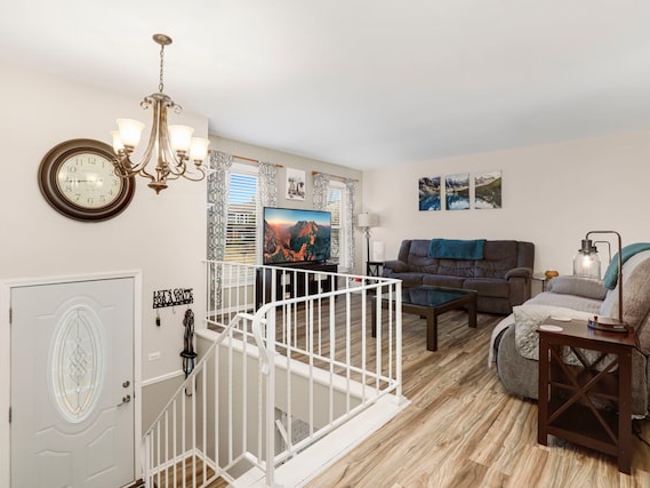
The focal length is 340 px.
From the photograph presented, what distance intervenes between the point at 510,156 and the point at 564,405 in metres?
4.84

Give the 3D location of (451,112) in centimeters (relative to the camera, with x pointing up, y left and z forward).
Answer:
(154, -149, 389)

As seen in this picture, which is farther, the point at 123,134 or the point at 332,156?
the point at 332,156

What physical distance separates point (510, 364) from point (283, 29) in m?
2.89

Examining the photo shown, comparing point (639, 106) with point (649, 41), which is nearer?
point (649, 41)

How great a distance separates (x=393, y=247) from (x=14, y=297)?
5928 mm

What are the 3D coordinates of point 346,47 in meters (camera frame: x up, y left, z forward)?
(1.48, -0.17, 2.52)

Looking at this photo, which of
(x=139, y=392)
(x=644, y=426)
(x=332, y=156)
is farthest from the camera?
(x=332, y=156)

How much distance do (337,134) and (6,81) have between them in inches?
134

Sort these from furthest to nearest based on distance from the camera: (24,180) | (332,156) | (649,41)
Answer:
(332,156), (24,180), (649,41)

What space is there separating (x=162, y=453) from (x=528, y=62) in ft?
17.4

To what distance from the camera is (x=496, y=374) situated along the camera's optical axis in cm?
290

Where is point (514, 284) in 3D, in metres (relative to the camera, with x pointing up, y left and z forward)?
(-0.57, -2.73, 4.77)

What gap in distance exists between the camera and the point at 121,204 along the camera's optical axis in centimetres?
334

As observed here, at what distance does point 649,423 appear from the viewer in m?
2.09

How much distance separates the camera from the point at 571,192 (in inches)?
201

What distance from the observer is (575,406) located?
7.04 ft

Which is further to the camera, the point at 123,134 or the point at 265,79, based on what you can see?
the point at 265,79

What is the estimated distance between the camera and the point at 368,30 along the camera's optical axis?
2.31m

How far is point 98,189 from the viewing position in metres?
3.23

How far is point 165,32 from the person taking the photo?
7.76 feet

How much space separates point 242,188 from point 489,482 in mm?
4655

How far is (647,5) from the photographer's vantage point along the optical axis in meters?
2.04
